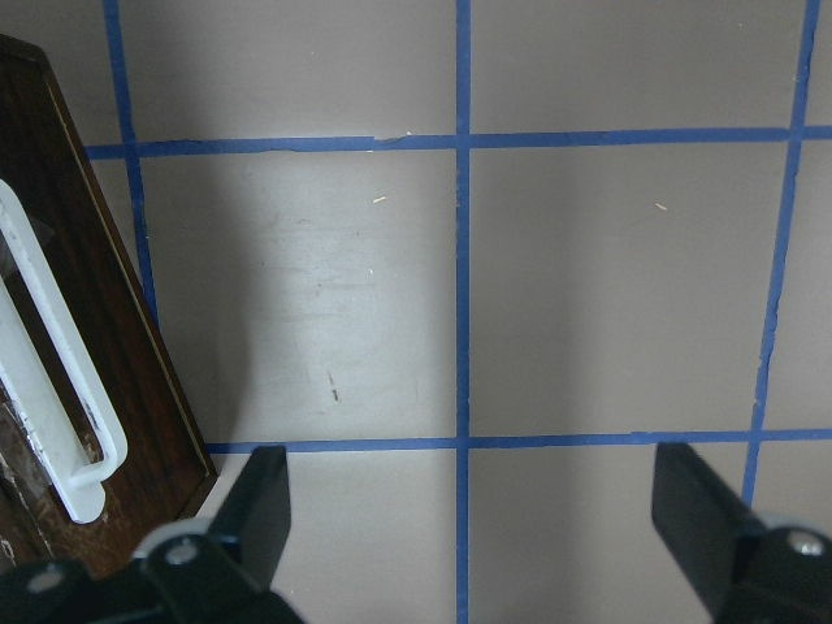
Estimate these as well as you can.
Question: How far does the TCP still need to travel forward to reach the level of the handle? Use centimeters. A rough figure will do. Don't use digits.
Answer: fourteen centimetres

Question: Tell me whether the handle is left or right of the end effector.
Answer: left

